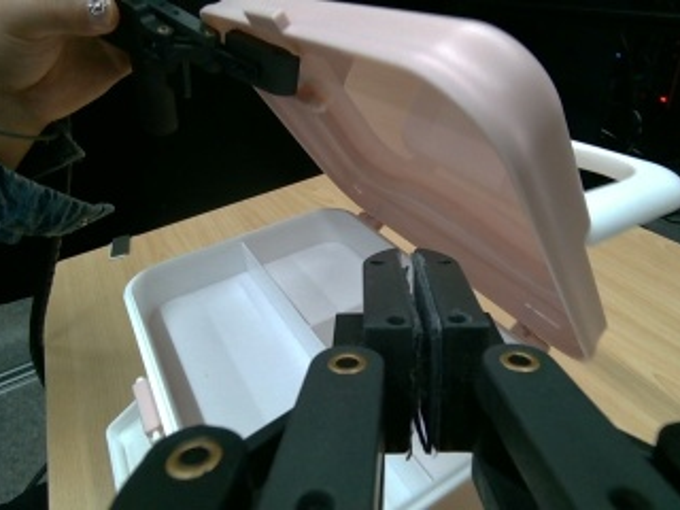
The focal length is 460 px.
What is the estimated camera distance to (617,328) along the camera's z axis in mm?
382

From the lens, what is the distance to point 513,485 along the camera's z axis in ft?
0.210

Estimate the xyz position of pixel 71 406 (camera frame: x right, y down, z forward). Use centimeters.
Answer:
(-21.9, 12.4, 39.0)

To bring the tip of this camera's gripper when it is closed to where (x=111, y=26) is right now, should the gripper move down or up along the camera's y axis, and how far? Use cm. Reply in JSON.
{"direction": "up", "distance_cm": 12.2}

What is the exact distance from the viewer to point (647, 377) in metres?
0.339

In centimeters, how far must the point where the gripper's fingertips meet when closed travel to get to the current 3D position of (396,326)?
3.7

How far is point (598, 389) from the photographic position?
335mm

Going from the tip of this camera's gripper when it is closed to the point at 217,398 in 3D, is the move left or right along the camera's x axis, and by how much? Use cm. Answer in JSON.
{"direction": "left", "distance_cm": 7.7}

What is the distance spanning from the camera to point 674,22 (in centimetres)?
129.7

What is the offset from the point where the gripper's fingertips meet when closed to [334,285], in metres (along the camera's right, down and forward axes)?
(-0.019, 0.014, 0.190)

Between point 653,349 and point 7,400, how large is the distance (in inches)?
58.42

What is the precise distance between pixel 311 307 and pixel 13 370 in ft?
4.703

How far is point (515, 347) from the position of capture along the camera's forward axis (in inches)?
2.78

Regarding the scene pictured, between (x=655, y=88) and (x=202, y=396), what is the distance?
2074mm

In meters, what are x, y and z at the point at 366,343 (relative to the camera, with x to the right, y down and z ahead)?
(0.005, 0.015, 0.076)

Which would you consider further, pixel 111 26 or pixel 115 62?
pixel 115 62

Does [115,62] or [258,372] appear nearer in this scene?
[258,372]

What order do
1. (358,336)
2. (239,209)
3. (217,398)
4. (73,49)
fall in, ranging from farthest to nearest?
1. (239,209)
2. (73,49)
3. (217,398)
4. (358,336)

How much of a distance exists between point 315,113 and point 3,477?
123.8 cm

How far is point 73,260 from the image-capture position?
0.580 meters

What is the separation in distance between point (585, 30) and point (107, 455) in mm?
1789

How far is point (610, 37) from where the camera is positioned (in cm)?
152.9

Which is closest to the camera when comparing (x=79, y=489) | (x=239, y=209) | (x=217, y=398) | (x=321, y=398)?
(x=321, y=398)

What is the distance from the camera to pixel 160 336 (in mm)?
276

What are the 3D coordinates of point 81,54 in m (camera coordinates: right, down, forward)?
(-0.155, -0.121, 0.287)

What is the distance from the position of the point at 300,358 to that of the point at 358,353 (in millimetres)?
189

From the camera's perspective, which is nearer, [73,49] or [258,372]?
[258,372]
